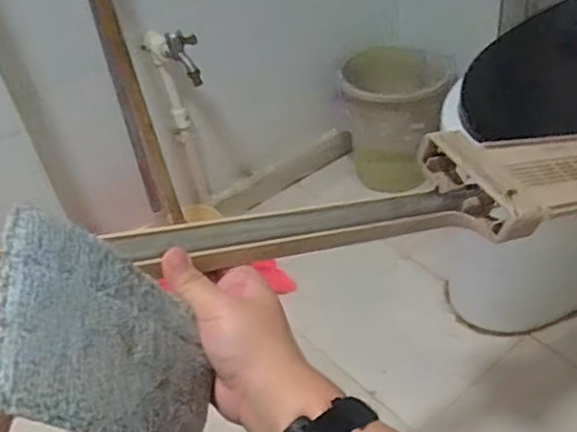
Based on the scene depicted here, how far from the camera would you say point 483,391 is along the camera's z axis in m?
0.992

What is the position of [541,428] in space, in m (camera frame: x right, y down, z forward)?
(0.411, 0.345, 0.945)

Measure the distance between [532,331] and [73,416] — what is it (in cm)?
99.4

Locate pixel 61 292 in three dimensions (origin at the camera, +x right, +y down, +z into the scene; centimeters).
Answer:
(-10.5, 3.6, 30.0)

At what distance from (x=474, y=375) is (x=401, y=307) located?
20.3cm

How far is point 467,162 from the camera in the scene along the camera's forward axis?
0.513 meters

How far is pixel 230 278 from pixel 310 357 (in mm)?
744

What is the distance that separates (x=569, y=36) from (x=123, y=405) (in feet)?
3.685

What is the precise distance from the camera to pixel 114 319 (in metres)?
0.321

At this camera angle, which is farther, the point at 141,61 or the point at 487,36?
the point at 487,36

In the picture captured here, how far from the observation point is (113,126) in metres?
1.111

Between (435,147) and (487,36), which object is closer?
(435,147)

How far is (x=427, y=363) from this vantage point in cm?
104.2

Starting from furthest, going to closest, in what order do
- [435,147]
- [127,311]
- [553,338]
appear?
[553,338]
[435,147]
[127,311]

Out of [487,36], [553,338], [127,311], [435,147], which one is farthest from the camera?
[487,36]

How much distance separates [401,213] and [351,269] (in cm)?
72.3

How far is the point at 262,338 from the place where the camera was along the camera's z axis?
1.256ft

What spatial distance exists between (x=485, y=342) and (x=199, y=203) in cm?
63.8

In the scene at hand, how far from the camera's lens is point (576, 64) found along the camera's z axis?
1160 mm

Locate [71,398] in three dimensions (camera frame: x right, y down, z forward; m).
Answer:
(-0.093, 0.080, 0.276)

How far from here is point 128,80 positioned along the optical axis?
1.024m

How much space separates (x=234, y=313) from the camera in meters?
0.390
